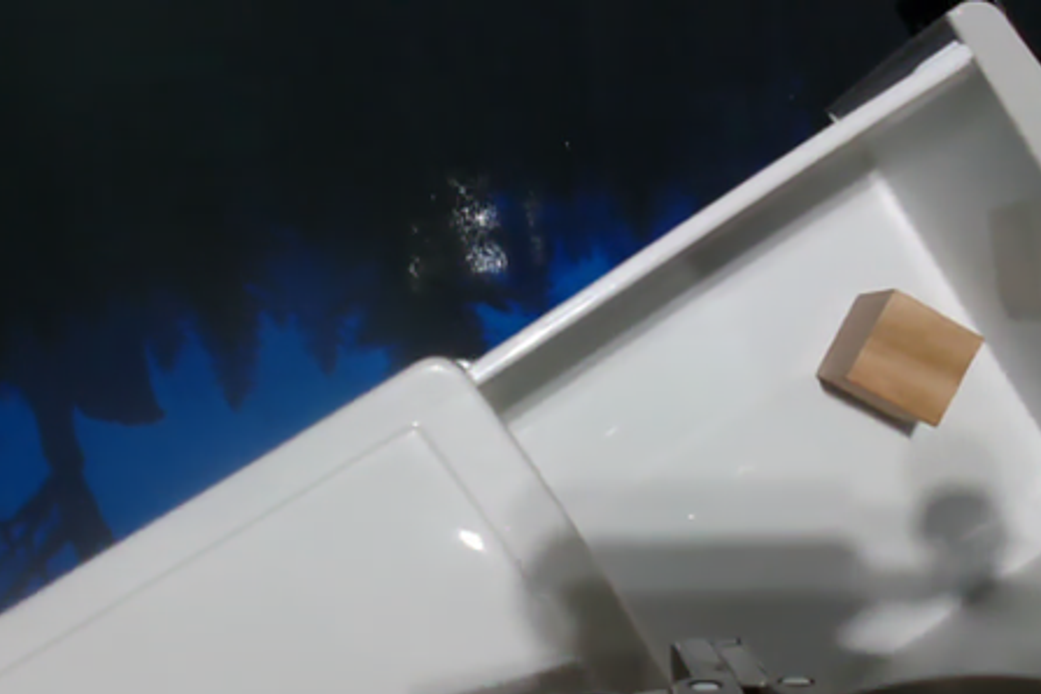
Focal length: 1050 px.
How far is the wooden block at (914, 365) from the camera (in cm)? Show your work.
Real size ≈ 3.8 cm
Opposite edges: (840, 325), (957, 388)
Size in pixels = √((957 − 840)² + (388 − 325)²) = 133 px
Depth = focal length × real size / size in pixels = 1050 × 3.8 / 133 = 30.0 cm
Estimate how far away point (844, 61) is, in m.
0.424
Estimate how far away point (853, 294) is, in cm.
32.8
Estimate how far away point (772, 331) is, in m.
0.328
